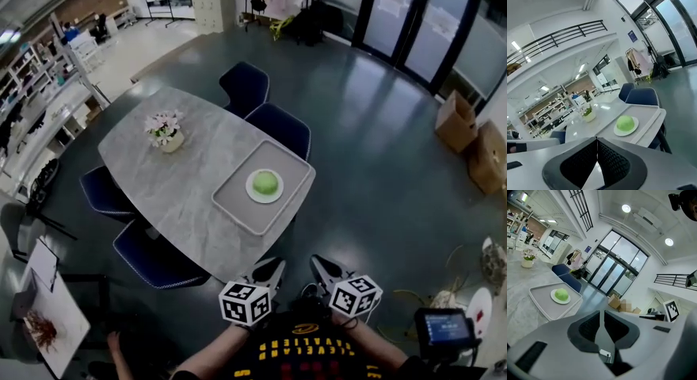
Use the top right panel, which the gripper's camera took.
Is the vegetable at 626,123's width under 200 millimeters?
Yes
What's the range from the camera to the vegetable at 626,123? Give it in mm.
It's 431 millimeters away.
